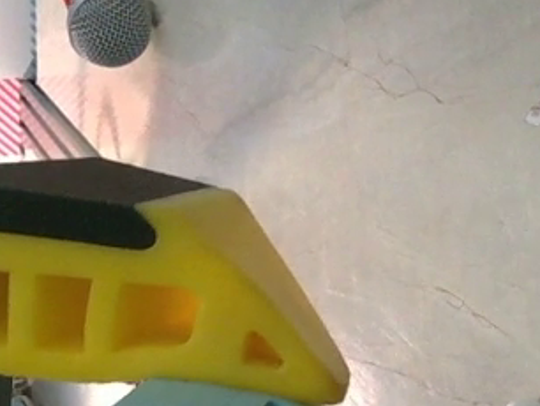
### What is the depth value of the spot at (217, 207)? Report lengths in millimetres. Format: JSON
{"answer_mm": 104}

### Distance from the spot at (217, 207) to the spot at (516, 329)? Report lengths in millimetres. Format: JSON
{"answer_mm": 163}

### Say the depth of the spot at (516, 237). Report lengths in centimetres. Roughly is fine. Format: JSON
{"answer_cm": 23}

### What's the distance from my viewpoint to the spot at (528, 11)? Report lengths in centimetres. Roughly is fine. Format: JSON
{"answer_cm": 22}

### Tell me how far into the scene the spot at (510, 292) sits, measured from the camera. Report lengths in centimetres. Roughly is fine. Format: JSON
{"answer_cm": 24}

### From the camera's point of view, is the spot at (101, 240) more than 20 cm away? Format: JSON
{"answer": false}

